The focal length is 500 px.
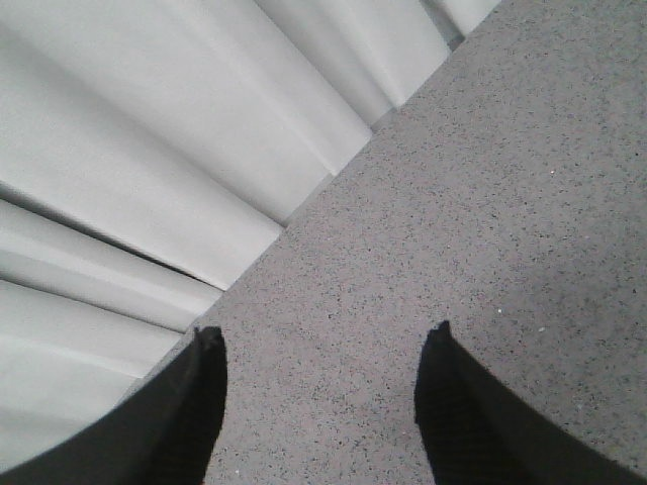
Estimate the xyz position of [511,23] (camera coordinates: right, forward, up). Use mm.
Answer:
(212, 570, 225)

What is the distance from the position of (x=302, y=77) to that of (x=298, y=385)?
0.303m

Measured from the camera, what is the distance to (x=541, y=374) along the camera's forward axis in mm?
392

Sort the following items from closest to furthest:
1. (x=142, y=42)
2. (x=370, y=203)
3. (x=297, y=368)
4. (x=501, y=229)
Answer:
(x=142, y=42)
(x=501, y=229)
(x=297, y=368)
(x=370, y=203)

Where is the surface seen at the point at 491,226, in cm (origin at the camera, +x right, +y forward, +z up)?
(15.7, 46.9, -0.4)

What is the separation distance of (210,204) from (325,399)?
0.227 meters

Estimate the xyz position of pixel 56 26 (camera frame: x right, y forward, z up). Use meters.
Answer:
(-0.207, 0.389, 0.151)

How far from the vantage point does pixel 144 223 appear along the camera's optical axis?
48.5 centimetres

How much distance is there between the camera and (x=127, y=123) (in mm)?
451

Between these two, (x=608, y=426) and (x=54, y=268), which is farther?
(x=54, y=268)

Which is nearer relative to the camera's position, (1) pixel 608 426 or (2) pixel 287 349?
(1) pixel 608 426

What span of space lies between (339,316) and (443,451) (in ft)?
1.365

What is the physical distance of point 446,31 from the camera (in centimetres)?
58.5

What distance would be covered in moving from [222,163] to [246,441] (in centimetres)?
28.4

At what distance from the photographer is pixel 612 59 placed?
485 millimetres

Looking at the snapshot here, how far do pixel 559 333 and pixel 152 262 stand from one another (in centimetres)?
39.7

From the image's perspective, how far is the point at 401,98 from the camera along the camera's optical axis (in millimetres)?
582

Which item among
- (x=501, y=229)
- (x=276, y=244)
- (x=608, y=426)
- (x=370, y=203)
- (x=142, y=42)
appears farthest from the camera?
(x=276, y=244)

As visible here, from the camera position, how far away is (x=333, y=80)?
53.5cm

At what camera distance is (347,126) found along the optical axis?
0.556 m

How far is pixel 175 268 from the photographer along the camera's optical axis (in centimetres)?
55.1

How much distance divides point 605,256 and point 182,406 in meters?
0.412

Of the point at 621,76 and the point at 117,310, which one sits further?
the point at 117,310
